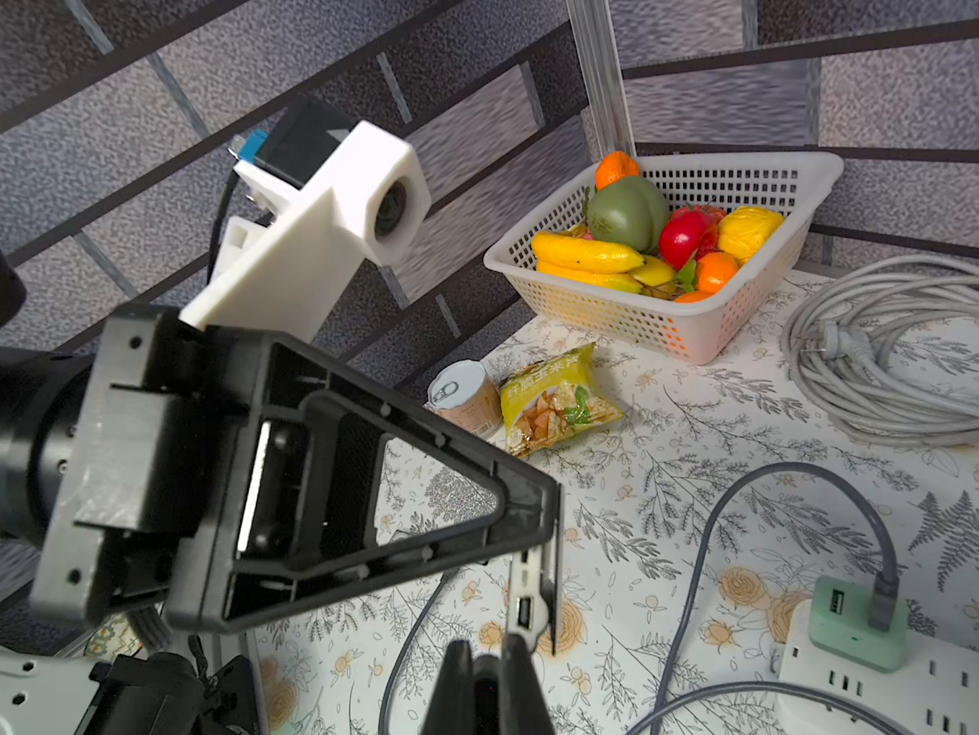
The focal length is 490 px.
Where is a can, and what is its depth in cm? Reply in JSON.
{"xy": [466, 398], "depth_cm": 54.4}
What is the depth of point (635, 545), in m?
0.415
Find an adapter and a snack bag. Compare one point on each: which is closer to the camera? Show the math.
Adapter: at (841, 631), depth ≈ 26.2 cm
Snack bag: at (552, 401), depth ≈ 51.3 cm
Compare the depths: 26.2 < 51.3
Answer: adapter
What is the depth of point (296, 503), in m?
0.121
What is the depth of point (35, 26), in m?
0.407
